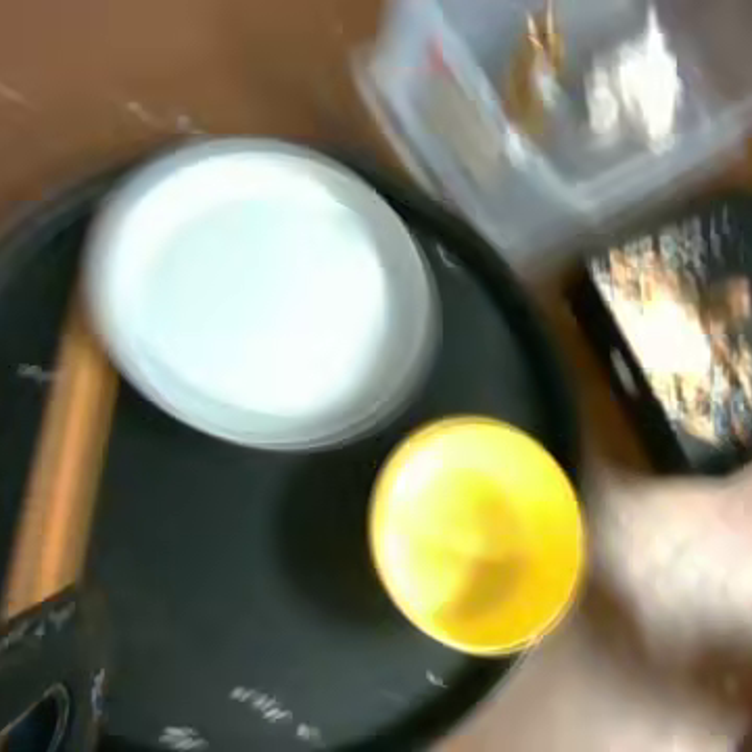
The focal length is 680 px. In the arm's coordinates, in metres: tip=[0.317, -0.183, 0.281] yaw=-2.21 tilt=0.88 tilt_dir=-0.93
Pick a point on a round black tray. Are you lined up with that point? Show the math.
Round black tray: at (268, 659)
Where the gripper would land if lowered vertically: (256, 638)
Error right in the picture ≈ 0.007 m
Error up in the picture ≈ -0.010 m
Picture right, in the arm's axes = (cos(yaw), sin(yaw)) = (cos(-2.21), sin(-2.21)) = (-0.597, -0.803)
Picture up, in the arm's axes = (-sin(yaw), cos(yaw)) = (0.803, -0.597)
Move = error right · picture right + error up · picture up = 0.007 · (-0.597, -0.803) + (-0.010) · (0.803, -0.597) = (-0.012, 0.000) m
New position = tip + move = (0.317, -0.183) + (-0.012, 0.000) = (0.305, -0.183) m
Distance to move = √((-0.012)² + 0.000²) = 0.012 m
Lined up (within 0.02 m)? 0.012 < 0.02, so yes
